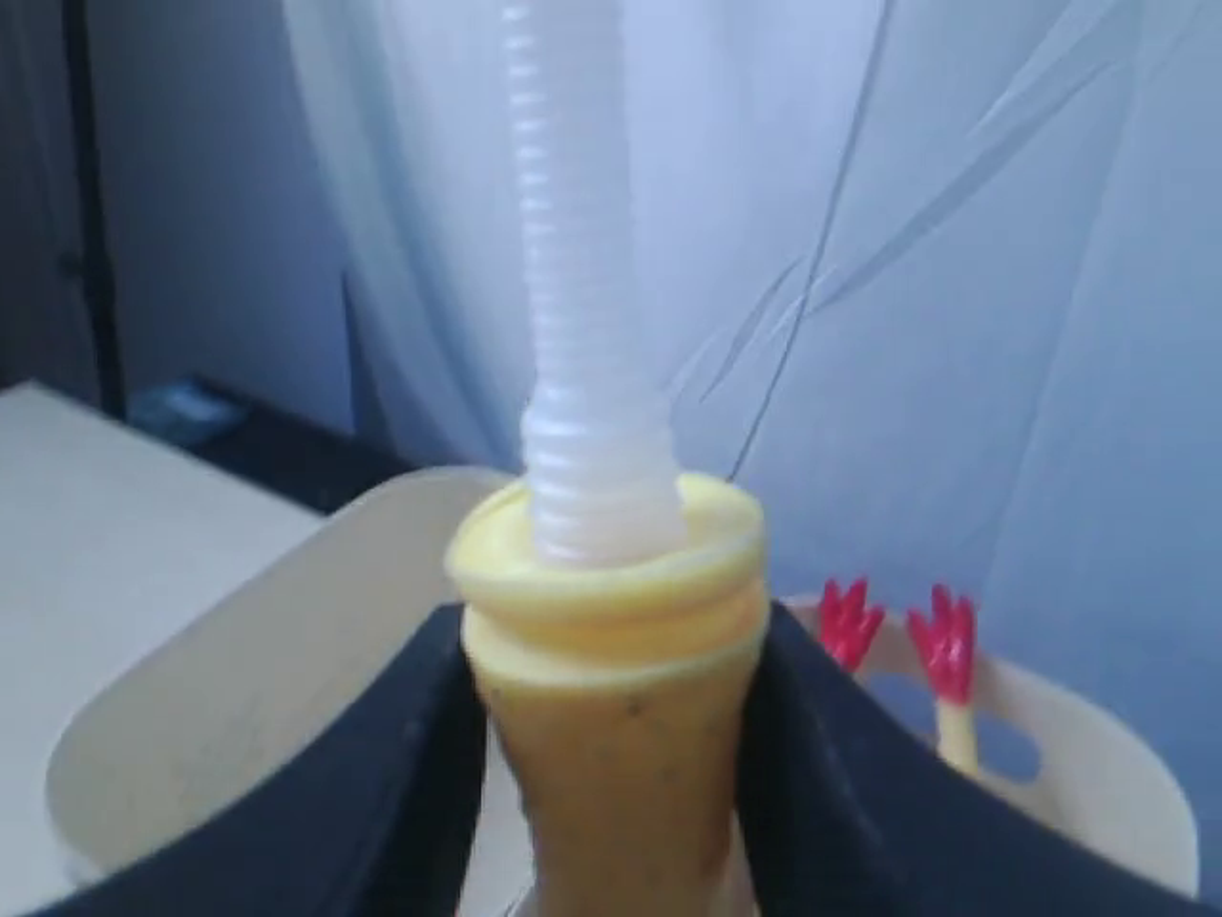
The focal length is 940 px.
### Tell me which of the red feet @ (944, 640) and the white ribbed tube sits nearer to the lens.
the white ribbed tube

### The red feet @ (944, 640), length end to end?
roughly 47 mm

